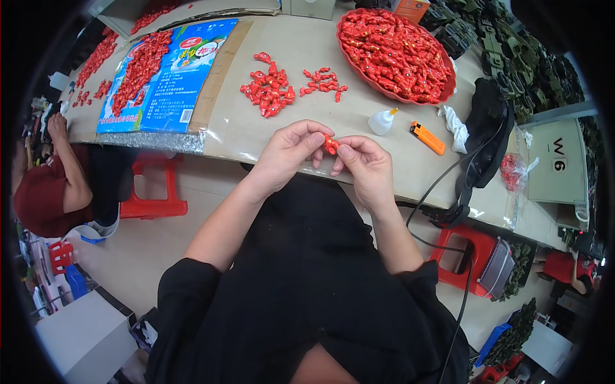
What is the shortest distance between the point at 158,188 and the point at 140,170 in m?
0.259

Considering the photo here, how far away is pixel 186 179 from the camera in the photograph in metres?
1.005

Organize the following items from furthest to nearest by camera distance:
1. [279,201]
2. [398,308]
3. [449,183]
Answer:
[279,201] > [449,183] > [398,308]

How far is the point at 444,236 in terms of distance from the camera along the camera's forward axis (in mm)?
945

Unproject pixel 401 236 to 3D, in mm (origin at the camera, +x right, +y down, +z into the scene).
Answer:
(144, 46, 290)

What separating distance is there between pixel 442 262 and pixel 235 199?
1.228 metres

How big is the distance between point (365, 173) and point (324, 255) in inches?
4.61

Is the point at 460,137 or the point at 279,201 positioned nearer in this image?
the point at 460,137

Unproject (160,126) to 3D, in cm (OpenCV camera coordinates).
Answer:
(-29.1, -15.8, 27.2)

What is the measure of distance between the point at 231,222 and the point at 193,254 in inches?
3.52

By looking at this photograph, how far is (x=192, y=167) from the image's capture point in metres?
0.979

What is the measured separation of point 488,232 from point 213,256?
1.305m

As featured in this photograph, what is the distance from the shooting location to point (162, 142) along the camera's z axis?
0.286 m

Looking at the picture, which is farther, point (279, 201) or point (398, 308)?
point (279, 201)

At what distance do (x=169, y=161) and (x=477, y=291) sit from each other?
1831mm

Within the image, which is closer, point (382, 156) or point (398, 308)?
point (398, 308)

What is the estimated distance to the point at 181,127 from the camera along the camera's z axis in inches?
10.77

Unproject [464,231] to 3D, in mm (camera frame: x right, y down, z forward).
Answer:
(878, 134, 869)

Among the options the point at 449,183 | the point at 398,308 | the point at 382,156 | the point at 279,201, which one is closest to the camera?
the point at 398,308

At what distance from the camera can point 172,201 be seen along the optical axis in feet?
3.028

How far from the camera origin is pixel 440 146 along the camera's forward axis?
290 millimetres

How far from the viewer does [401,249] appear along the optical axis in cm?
29.4

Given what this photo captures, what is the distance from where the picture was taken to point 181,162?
0.952m
